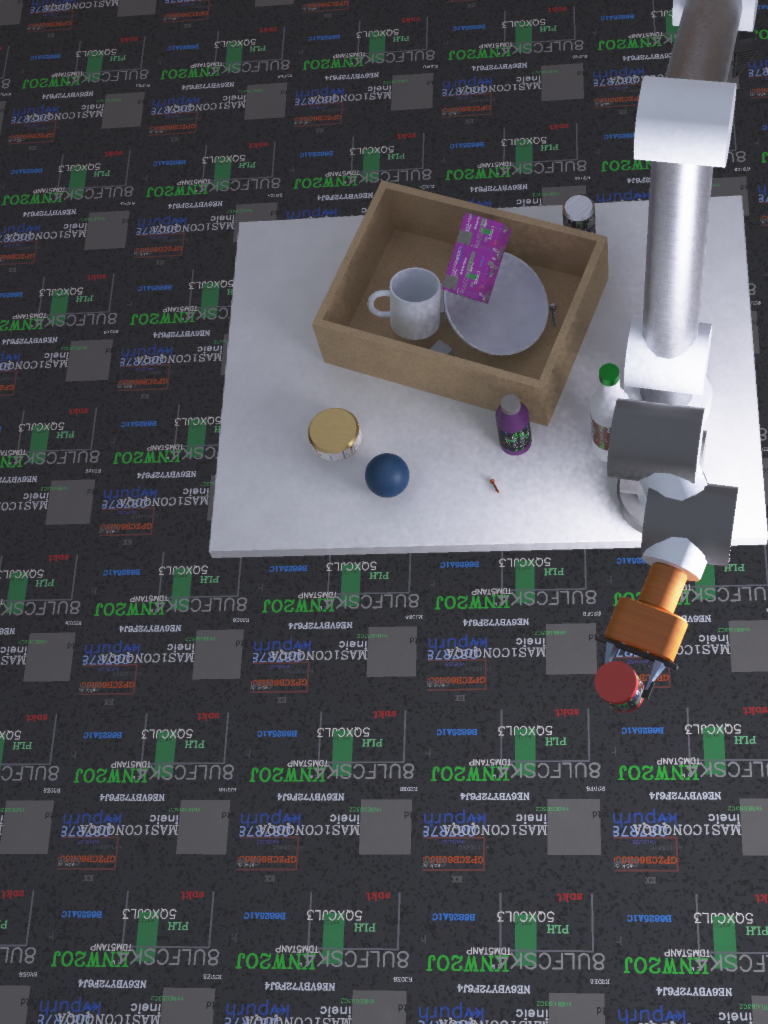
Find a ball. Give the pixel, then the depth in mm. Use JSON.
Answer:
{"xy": [387, 475], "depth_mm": 2540}

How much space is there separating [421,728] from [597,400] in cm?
113.0

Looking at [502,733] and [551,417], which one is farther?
[502,733]

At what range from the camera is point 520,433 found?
2.539m

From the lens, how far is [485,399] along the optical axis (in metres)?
2.616

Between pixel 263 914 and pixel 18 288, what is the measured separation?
1.695 m

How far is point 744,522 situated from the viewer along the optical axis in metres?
2.494

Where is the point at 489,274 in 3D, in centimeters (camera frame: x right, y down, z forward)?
(17.0, -38.2, 259.6)

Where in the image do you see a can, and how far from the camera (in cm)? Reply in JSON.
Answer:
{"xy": [334, 434], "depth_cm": 262.3}

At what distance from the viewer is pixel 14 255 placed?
4041 millimetres

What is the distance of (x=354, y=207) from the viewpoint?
3961 millimetres

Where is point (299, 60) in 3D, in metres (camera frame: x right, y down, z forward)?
(-0.219, -1.173, 4.193)

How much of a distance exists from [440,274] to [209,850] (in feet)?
4.269

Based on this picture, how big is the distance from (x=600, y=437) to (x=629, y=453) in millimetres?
392

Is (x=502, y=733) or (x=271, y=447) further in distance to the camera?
(x=502, y=733)

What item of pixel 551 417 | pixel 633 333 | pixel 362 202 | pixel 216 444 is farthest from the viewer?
pixel 362 202

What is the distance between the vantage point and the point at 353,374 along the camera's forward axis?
8.889ft

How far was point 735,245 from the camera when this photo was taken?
2.717 metres

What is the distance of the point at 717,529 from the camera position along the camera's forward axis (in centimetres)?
210.5
